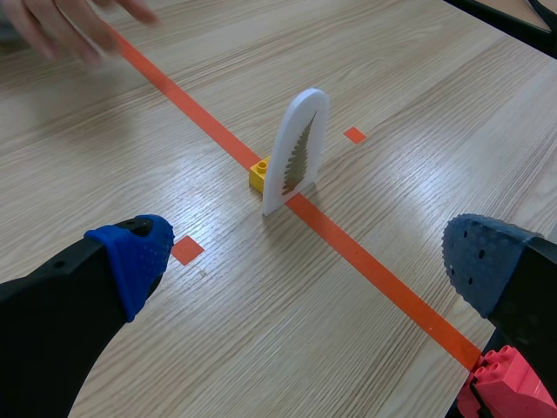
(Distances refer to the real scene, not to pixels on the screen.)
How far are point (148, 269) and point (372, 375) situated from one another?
19.1cm

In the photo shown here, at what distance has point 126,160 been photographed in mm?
302

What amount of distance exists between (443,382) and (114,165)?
31.1cm

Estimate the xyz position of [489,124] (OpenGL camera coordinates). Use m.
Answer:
(0.252, 0.112, -0.411)

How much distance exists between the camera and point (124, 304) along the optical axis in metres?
0.091

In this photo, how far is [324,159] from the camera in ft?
1.109

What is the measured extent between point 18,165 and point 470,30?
0.635 meters

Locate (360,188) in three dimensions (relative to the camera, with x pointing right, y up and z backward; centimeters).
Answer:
(7.5, 2.6, -32.4)

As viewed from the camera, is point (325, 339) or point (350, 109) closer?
point (325, 339)

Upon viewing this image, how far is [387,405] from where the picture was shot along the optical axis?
0.222 m

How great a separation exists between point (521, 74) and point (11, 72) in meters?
0.640

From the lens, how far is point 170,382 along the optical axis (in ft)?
0.695

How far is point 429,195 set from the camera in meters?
0.332

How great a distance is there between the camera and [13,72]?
13.52 inches

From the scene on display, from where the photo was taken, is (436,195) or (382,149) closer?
(436,195)

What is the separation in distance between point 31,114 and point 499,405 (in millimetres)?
447

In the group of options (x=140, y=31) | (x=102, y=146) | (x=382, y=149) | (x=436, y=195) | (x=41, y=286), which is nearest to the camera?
(x=41, y=286)

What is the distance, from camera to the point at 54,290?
6.8cm

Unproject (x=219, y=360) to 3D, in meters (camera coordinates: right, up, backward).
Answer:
(-0.040, -0.095, -0.223)

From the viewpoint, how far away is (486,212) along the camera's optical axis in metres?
0.330

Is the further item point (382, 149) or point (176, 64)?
point (176, 64)

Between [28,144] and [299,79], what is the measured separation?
0.936 feet

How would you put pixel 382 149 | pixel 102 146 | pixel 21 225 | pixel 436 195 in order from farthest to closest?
1. pixel 382 149
2. pixel 436 195
3. pixel 102 146
4. pixel 21 225
